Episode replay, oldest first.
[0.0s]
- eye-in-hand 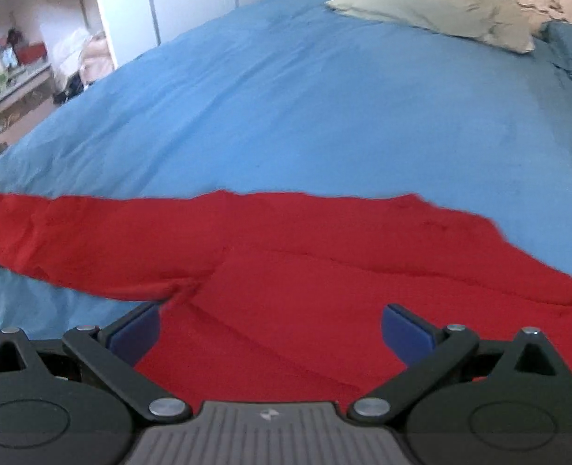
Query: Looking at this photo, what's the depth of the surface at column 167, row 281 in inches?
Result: 12.9 in.
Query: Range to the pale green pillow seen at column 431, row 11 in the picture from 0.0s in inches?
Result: 31.5 in.
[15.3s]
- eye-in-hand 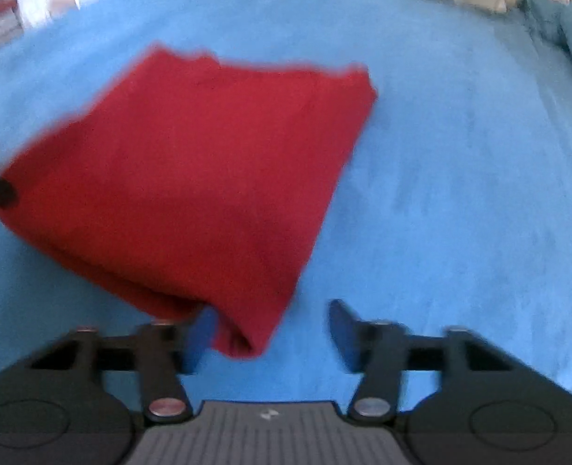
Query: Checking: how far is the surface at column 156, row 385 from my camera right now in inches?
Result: 2.5 in.
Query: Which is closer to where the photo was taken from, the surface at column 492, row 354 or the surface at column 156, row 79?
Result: The surface at column 492, row 354.
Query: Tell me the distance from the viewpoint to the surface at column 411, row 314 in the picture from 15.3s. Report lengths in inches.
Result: 7.4 in.
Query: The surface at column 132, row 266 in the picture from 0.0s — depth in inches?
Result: 13.4 in.
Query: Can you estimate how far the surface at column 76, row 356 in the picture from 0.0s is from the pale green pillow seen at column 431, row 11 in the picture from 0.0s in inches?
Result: 43.6 in.
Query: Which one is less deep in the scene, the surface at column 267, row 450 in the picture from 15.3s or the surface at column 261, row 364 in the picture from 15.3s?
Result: The surface at column 267, row 450 in the picture from 15.3s.
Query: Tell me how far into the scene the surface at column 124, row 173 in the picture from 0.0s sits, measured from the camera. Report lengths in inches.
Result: 17.4 in.
